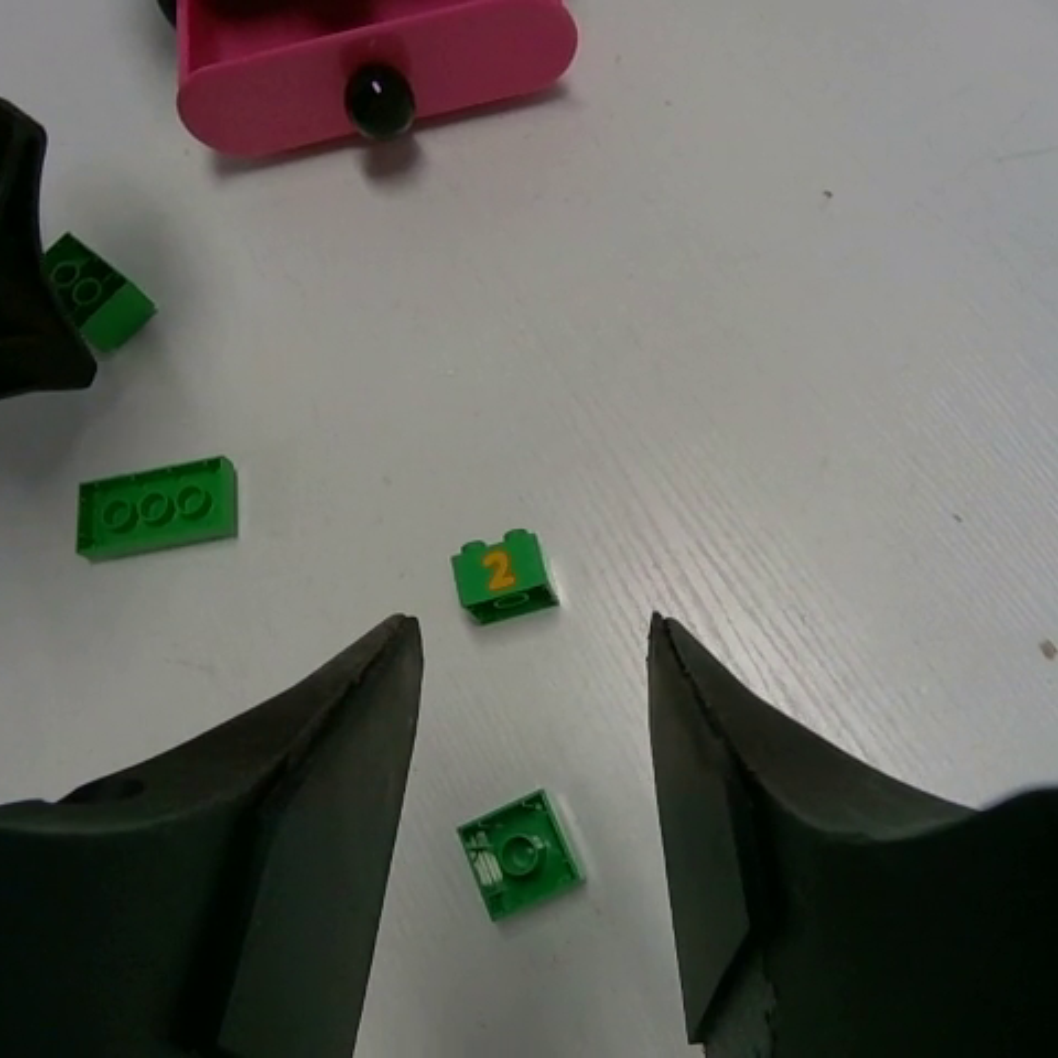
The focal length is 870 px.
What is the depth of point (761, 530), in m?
0.327
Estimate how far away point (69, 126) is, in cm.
44.0
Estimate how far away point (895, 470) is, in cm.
32.8
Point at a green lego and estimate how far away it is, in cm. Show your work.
Pixel: (159, 508)
Endpoints: (77, 523), (236, 494)
Apparent size = √((236 - 77)² + (523 - 494)²) = 162 px
Actual size ≈ 6.8 cm
Depth = focal length · actual size / apparent size = 870 · 6.8 / 162 = 36.5 cm
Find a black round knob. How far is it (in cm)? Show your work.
Pixel: (380, 104)
Endpoints: (373, 67), (386, 136)
Apparent size = √((386 - 373)² + (136 - 67)²) = 70 px
Actual size ≈ 2.8 cm
Depth = focal length · actual size / apparent size = 870 · 2.8 / 70 = 34.8 cm
